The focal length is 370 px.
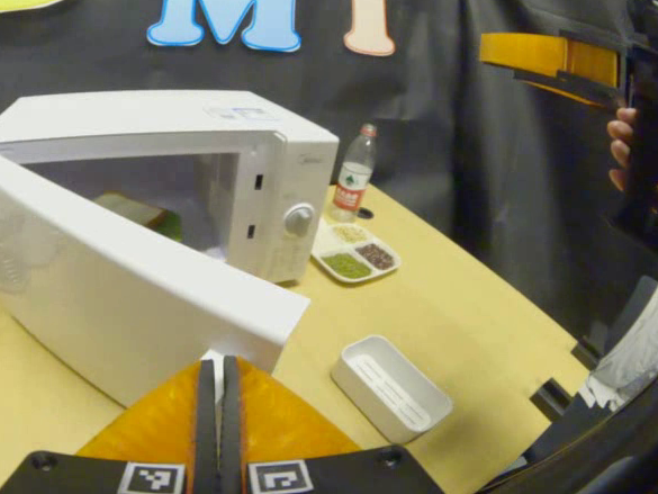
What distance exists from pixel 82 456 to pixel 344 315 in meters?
0.477

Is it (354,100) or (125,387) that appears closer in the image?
(125,387)

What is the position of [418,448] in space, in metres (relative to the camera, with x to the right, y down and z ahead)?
(0.131, 0.270, 0.362)

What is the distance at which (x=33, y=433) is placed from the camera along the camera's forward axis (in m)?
0.230

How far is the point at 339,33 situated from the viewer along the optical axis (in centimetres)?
75.0

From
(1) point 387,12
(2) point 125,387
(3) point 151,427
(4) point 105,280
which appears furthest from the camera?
(1) point 387,12

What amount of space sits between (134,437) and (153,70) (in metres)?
0.721

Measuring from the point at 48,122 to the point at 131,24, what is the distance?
1.209ft

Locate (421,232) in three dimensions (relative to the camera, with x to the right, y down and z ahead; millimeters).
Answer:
(215, -33, 814)

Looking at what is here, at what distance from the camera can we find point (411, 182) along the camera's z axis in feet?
3.726

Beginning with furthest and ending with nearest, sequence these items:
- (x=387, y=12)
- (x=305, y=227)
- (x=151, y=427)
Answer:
(x=387, y=12) > (x=305, y=227) > (x=151, y=427)

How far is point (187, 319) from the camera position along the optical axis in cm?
15.1

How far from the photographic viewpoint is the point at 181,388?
0.116 meters

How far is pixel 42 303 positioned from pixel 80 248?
0.137m

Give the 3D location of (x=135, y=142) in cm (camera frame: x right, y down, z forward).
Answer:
(-19.2, -12.1, 31.1)

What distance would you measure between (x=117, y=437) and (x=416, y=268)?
0.648m

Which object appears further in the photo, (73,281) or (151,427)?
(73,281)

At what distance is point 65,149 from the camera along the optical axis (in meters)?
0.271

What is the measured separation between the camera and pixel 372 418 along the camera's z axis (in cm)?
37.7

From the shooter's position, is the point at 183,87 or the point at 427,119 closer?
the point at 183,87

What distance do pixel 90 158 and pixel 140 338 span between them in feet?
0.786

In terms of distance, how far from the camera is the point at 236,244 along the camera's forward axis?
49.1 cm

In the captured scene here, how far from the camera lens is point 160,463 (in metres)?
0.073
